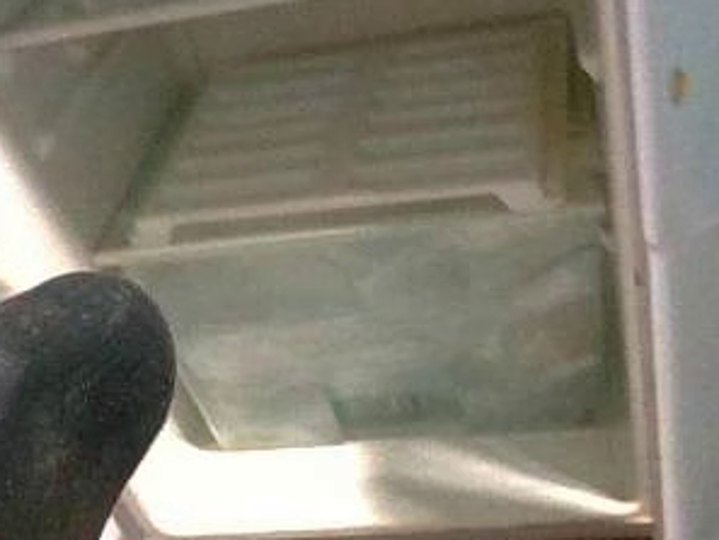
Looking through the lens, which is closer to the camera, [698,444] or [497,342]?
[698,444]

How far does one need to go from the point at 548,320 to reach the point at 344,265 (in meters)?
0.161

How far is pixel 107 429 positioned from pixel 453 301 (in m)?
0.667

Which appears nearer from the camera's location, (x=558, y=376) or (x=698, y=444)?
(x=698, y=444)

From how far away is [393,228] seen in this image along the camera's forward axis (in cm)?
69.9

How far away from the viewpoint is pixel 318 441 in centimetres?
87.0

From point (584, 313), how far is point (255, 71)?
0.375m

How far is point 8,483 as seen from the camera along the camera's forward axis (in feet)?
0.227

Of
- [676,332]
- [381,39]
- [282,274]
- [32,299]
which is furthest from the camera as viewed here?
[381,39]

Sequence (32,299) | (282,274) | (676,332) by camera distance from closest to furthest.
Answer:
1. (32,299)
2. (676,332)
3. (282,274)

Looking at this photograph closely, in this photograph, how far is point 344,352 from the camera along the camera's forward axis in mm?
803

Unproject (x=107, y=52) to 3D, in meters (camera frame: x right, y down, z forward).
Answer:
(-0.204, -0.176, 0.806)

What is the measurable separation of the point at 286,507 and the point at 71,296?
76.5cm

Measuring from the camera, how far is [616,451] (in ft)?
2.580

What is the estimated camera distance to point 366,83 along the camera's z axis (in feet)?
2.735

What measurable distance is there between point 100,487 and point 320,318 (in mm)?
690

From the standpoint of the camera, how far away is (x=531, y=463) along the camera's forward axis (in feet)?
2.625

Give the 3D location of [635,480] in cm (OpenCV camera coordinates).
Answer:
(21.4, 16.4, 76.0)

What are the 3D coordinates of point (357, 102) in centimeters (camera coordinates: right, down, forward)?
(-0.2, -13.7, 81.2)

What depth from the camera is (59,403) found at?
3.11 inches

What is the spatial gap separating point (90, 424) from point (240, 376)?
75.5 cm

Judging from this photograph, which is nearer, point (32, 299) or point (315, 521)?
point (32, 299)

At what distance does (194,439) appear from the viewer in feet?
2.906
